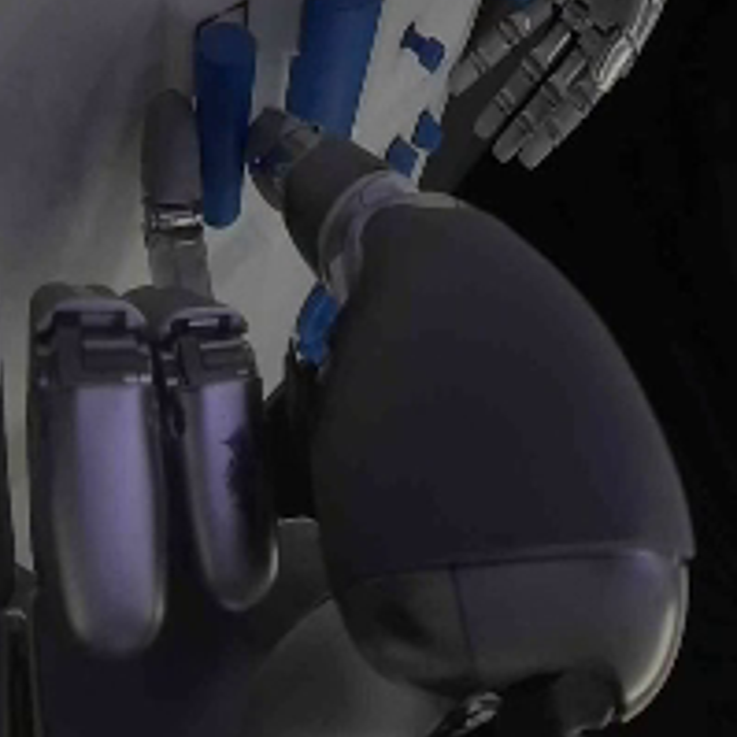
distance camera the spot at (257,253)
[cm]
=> 23.3 cm.
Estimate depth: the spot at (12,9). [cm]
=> Roughly 6.8 cm from the viewpoint.
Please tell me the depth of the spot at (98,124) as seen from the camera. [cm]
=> Close to 10.6 cm.
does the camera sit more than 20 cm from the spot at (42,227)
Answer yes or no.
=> no
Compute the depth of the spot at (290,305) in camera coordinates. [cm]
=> 33.0 cm, roughly.
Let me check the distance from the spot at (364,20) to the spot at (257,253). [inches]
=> Just about 4.8 in.
